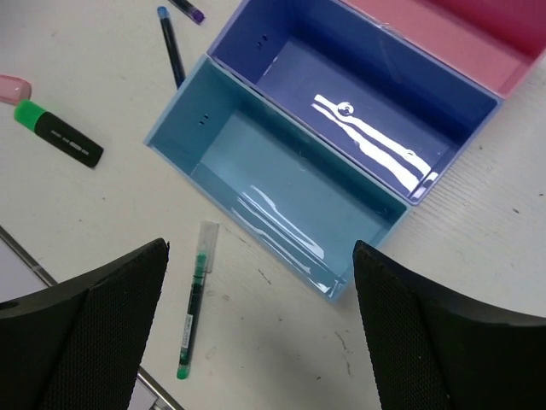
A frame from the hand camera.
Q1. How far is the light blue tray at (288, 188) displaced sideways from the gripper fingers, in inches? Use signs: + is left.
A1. -0.7

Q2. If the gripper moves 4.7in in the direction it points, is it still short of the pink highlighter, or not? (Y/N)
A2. Y

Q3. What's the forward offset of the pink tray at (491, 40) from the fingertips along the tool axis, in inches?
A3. 6.6

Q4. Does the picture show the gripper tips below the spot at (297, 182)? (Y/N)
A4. Y

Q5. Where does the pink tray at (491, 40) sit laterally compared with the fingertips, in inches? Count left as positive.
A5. -6.5

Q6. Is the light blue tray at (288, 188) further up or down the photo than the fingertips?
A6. up

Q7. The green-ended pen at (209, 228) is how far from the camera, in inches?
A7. 11.5

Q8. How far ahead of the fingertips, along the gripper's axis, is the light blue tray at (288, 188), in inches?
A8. 4.3

